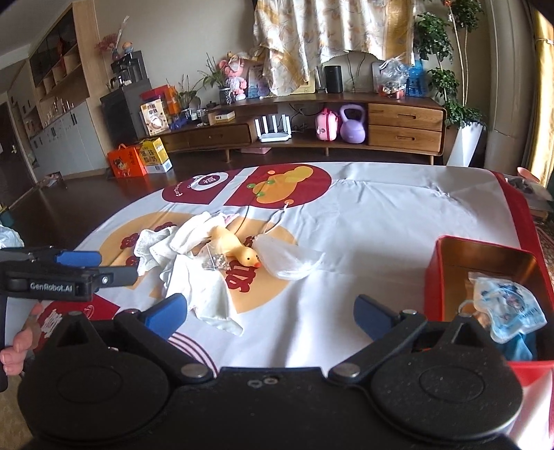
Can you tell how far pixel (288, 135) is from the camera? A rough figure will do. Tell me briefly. The camera is separated from pixel (288, 135) by 180 centimetres.
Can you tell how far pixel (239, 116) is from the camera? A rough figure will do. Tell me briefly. The camera is separated from pixel (239, 116) by 182 centimetres.
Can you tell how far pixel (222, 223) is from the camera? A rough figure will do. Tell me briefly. The camera is separated from pixel (222, 223) by 45 centimetres.
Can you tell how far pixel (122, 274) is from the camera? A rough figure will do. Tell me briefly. The camera is separated from pixel (122, 274) by 20 centimetres.
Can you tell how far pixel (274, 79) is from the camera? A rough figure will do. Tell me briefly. The camera is separated from pixel (274, 79) by 164 centimetres.
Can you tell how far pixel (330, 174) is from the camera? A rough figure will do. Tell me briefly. The camera is separated from pixel (330, 174) by 59 centimetres.
